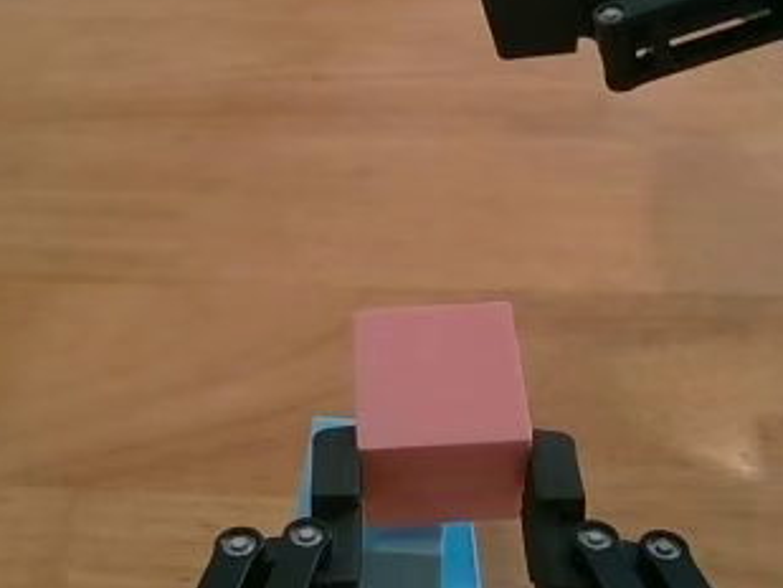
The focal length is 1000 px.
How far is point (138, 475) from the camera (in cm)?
27.7
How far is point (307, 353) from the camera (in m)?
0.304
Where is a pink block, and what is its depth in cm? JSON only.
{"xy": [447, 432], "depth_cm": 17.3}
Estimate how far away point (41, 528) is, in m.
0.266
